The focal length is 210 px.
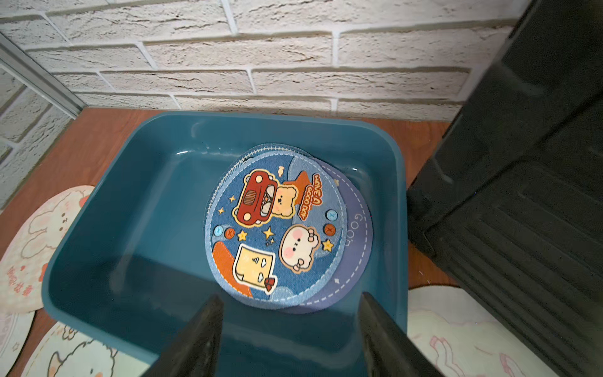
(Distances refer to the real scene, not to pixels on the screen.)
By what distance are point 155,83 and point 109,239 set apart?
0.861 ft

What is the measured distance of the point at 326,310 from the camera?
22.4 cm

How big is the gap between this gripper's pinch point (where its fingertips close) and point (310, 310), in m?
0.148

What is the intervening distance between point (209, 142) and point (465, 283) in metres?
0.350

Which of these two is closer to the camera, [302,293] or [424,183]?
[424,183]

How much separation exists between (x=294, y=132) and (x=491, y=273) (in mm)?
225

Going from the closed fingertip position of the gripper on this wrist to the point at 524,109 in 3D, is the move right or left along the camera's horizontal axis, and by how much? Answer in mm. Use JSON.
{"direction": "right", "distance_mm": 98}

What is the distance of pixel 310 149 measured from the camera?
28.9cm

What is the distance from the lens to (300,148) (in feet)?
0.958

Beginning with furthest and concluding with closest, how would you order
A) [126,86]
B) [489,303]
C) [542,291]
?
[126,86] → [489,303] → [542,291]

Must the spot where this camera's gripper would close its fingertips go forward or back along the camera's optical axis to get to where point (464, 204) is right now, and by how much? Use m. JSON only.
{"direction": "forward", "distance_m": 0.049}

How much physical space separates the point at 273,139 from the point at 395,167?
0.516ft

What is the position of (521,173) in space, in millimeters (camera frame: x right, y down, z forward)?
(114, -6, 105)

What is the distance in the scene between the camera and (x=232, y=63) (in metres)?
0.313

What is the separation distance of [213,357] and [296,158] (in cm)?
23.0

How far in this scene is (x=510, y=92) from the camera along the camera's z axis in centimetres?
9.1

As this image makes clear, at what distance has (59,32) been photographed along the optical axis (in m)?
0.344

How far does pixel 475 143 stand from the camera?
116 millimetres

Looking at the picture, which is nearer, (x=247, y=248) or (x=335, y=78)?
(x=247, y=248)

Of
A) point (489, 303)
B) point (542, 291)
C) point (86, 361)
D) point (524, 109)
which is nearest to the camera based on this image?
point (524, 109)

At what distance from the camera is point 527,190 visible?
0.350ft

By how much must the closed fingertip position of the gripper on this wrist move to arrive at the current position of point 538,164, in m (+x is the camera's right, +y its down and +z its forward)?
(0.113, -0.060, 0.001)

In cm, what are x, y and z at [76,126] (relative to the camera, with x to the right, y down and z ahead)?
(-45.7, -11.7, 44.6)

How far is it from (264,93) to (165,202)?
21.9 cm

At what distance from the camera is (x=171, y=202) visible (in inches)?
12.32

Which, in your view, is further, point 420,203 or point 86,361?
point 86,361

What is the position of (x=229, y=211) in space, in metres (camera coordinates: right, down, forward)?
(-0.081, 0.031, 0.274)
